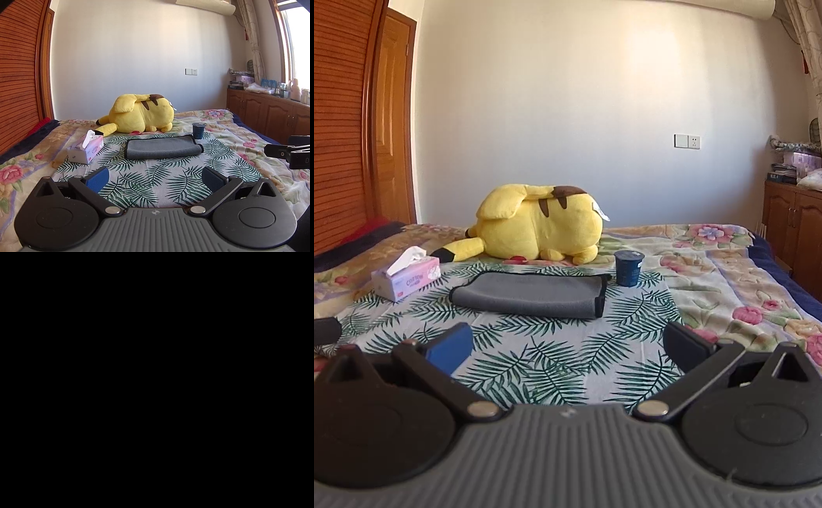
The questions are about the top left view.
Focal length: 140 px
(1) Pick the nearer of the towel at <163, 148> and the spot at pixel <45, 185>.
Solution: The spot at pixel <45, 185>
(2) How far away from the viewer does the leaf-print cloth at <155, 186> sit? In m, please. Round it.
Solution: 0.4 meters
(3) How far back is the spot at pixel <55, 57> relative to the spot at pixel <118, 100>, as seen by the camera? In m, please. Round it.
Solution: 0.6 meters
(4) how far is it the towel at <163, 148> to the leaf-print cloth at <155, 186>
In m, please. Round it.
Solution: 0.2 meters
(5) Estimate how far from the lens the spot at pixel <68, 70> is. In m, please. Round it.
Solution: 1.5 meters
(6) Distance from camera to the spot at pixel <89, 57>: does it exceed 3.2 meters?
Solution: No
